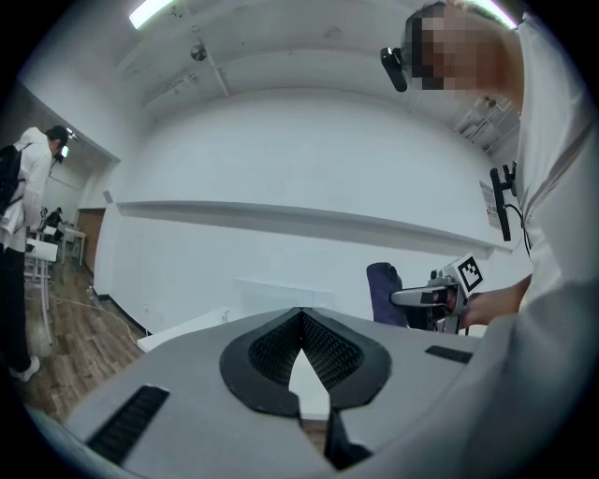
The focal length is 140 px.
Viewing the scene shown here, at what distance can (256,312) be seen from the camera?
1.814ft

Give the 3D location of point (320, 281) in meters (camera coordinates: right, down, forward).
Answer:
(0.140, 0.298, 0.964)

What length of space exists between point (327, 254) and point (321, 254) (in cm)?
4.1

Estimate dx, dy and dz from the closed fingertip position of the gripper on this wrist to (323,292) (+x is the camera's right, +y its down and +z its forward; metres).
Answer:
(0.089, 0.176, 0.468)

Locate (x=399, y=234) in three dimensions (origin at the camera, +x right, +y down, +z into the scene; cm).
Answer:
(79.1, -3.6, 100.0)

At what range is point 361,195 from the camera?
90.9 centimetres

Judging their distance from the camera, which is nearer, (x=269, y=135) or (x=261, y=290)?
(x=261, y=290)

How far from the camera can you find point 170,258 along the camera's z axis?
1.06 metres

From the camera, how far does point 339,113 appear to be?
1087mm

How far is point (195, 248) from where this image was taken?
3.501ft

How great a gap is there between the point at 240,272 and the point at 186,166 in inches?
45.46

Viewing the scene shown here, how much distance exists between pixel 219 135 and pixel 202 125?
0.43 m

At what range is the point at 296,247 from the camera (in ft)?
3.35

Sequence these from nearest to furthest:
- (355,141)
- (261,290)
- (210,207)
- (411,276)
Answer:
(261,290)
(411,276)
(355,141)
(210,207)

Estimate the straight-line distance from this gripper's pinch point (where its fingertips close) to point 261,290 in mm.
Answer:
519

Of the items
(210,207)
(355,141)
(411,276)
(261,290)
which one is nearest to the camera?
(261,290)

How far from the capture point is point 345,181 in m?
0.94

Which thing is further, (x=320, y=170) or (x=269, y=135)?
(x=269, y=135)

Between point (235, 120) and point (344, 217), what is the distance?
1.50 meters

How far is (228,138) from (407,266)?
6.310 feet

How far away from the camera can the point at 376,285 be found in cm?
23.8

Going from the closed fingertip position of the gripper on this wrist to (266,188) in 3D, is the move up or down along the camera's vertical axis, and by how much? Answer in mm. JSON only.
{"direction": "up", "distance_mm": 411}

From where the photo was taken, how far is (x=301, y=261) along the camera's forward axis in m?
1.00

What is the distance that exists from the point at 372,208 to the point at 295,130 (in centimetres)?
93.4

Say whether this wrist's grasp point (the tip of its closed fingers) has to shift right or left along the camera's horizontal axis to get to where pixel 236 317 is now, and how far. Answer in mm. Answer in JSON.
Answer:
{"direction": "left", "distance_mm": 291}

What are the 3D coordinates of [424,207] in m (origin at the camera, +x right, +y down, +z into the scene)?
(0.953, -0.244, 0.869)

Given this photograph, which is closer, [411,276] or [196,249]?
[411,276]
